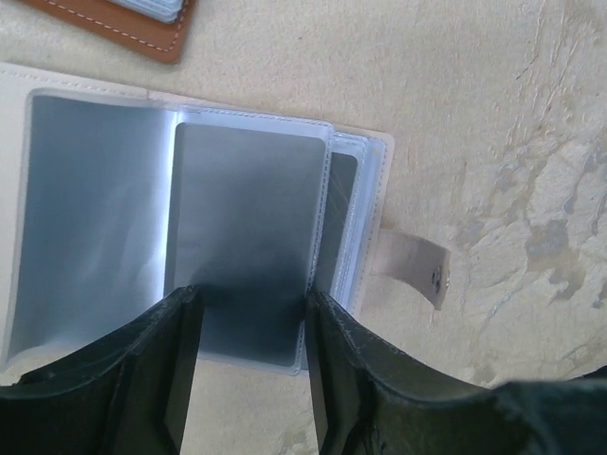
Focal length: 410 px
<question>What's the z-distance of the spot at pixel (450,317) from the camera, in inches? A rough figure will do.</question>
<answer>It's roughly 8 inches from the lens.</answer>
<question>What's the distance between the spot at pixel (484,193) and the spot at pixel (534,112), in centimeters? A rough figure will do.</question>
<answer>4 centimeters</answer>
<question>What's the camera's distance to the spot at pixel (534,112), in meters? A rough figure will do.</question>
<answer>The depth is 0.19 meters.</answer>
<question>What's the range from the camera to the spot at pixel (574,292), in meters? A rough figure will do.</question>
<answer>Roughly 0.23 meters from the viewpoint.</answer>
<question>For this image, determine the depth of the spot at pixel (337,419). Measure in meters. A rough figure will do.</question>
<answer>I'd estimate 0.09 meters.</answer>
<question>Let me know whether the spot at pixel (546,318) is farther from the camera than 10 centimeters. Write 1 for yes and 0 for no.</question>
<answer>1</answer>
